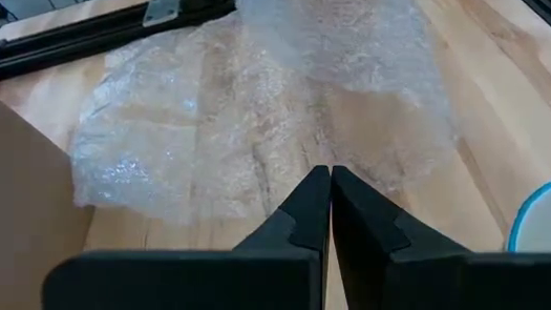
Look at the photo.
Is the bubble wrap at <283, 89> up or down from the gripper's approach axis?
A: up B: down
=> B
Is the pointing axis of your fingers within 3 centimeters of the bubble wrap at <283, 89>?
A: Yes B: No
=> B
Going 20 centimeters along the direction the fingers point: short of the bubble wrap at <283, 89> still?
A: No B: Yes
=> B
